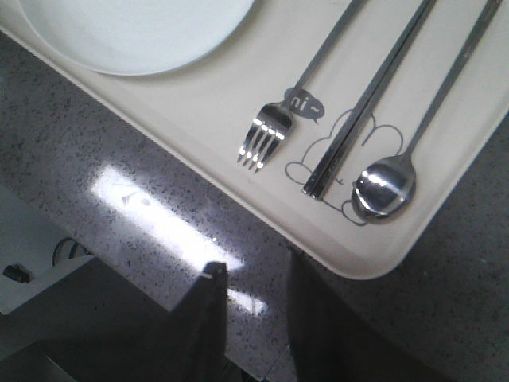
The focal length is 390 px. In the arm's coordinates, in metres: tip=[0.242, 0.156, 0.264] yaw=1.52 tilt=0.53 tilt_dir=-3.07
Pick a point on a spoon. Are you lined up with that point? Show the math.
Spoon: at (384, 189)
Where the gripper would land: (277, 266)
Error right in the image ~ 0.074 m
Error up in the image ~ 0.050 m
Image right, in the arm's axes = (cos(yaw), sin(yaw)) = (cos(1.52), sin(1.52)) = (0.051, 0.999)
Image up, in the arm's axes = (-sin(yaw), cos(yaw)) = (-0.999, 0.051)
Move = error right * image right + error up * image up = 0.074 * (0.051, 0.999) + 0.050 * (-0.999, 0.051) = (-0.046, 0.076) m
New position = tip + move = (0.242, 0.156) + (-0.046, 0.076) = (0.196, 0.232) m
Distance to move = sqrt((-0.046)**2 + 0.076**2) = 0.089 m
Lined up (within 0.02 m)? 0.089 >= 0.02, so no
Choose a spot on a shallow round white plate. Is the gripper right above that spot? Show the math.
Shallow round white plate: at (126, 37)
Where the gripper would land: (277, 266)
Error right in the image ~ -0.107 m
Error up in the image ~ 0.169 m
Image right, in the arm's axes = (cos(yaw), sin(yaw)) = (cos(1.52), sin(1.52)) = (0.051, 0.999)
Image up, in the arm's axes = (-sin(yaw), cos(yaw)) = (-0.999, 0.051)
Move = error right * image right + error up * image up = -0.107 * (0.051, 0.999) + 0.169 * (-0.999, 0.051) = (-0.174, -0.098) m
New position = tip + move = (0.242, 0.156) + (-0.174, -0.098) = (0.068, 0.058) m
Distance to move = sqrt((-0.174)**2 + (-0.098)**2) = 0.200 m
Lined up (within 0.02 m)? 0.200 >= 0.02, so no
